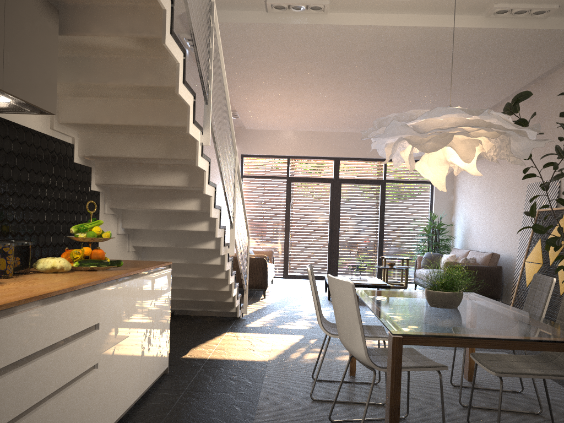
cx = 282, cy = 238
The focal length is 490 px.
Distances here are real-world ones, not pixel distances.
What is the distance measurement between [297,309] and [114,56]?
4.95 m

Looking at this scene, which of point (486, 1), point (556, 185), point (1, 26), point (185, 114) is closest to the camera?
point (1, 26)

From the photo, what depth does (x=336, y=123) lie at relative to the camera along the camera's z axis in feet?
33.5

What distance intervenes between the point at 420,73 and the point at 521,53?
51.9 inches

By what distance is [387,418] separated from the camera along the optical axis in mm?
2300

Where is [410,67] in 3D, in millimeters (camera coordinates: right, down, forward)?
(1730, -2308, 6587)

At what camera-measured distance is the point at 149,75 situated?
2835 millimetres

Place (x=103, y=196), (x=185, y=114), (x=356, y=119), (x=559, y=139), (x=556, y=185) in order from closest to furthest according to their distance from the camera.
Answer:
1. (x=185, y=114)
2. (x=103, y=196)
3. (x=559, y=139)
4. (x=556, y=185)
5. (x=356, y=119)

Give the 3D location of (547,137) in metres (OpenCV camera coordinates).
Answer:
(3.84, -1.46, 7.06)

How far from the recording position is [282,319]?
6330 millimetres

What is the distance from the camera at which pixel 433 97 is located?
26.2 feet

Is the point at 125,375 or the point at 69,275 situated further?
the point at 125,375

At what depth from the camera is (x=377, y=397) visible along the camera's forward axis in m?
3.47

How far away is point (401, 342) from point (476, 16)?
4.43 m

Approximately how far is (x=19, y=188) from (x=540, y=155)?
23.0 ft

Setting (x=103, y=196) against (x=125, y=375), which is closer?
(x=125, y=375)

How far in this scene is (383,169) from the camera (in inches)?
454

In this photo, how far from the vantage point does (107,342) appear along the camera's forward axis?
2.60 meters

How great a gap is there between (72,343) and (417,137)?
7.13ft

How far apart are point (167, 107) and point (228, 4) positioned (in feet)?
8.72

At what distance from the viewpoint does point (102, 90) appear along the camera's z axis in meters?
2.96

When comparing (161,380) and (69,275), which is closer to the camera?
(69,275)

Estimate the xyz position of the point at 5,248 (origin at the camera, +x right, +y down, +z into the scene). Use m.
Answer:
(-1.34, 0.05, 2.36)
